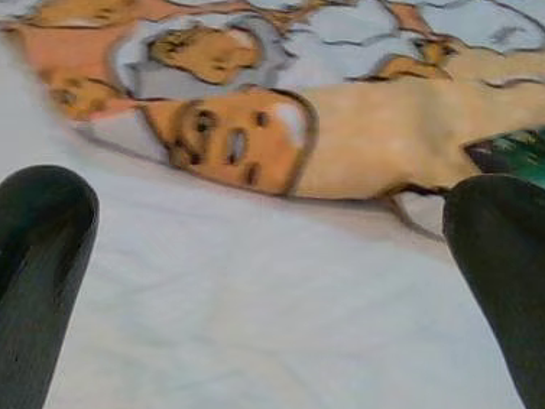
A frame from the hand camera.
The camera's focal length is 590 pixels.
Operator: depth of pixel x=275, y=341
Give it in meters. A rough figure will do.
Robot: 0.30 meters
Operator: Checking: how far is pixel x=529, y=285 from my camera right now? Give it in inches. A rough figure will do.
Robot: 3 inches
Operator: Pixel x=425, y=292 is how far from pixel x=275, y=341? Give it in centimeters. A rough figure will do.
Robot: 9 centimeters
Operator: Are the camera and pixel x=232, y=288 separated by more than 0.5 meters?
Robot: no
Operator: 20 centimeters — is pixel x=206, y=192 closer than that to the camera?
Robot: no
